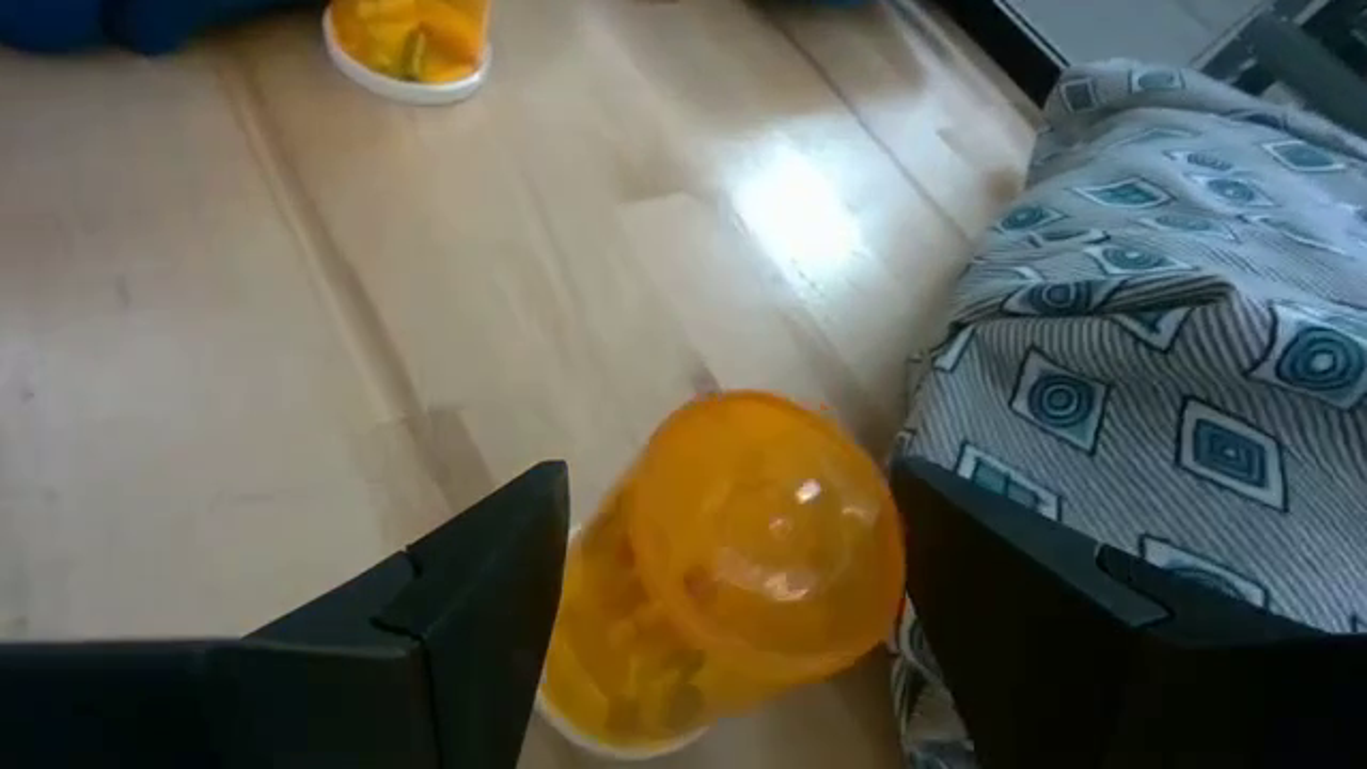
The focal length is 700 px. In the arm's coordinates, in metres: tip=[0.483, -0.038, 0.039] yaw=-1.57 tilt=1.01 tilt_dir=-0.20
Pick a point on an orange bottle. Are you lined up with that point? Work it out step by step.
Orange bottle: at (733, 567)
Spot straight below the gripper: (748, 503)
Error right in the picture ≈ -0.006 m
Error up in the picture ≈ -0.014 m
Picture right, in the arm's axes = (cos(yaw), sin(yaw)) = (cos(-1.57), sin(-1.57)) = (0.001, -1.000)
Picture up, in the arm's axes = (-sin(yaw), cos(yaw)) = (1.000, 0.001)
Move = error right × picture right + error up × picture up = -0.006 × (0.001, -1.000) + (-0.014) × (1.000, 0.001) = (-0.014, 0.006) m
Goal = tip + move = (0.483, -0.038) + (-0.014, 0.006) = (0.469, -0.032) m
Length of the move = √((-0.014)² + 0.006²) = 0.015 m
Lined up (within 0.02 m)? 0.015 < 0.02, so yes
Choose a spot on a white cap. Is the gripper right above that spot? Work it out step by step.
White cap: at (430, 95)
Spot straight below the gripper: (748, 503)
Error right in the picture ≈ -0.075 m
Error up in the picture ≈ 0.133 m
Picture right, in the arm's axes = (cos(yaw), sin(yaw)) = (cos(-1.57), sin(-1.57)) = (0.001, -1.000)
Picture up, in the arm's axes = (-sin(yaw), cos(yaw)) = (1.000, 0.001)
Move = error right × picture right + error up × picture up = -0.075 × (0.001, -1.000) + 0.133 × (1.000, 0.001) = (0.133, 0.075) m
Goal = tip + move = (0.483, -0.038) + (0.133, 0.075) = (0.616, 0.037) m
Length of the move = √(0.133² + 0.075²) = 0.153 m
Lined up (within 0.02 m)? 0.153 ≥ 0.02, so no
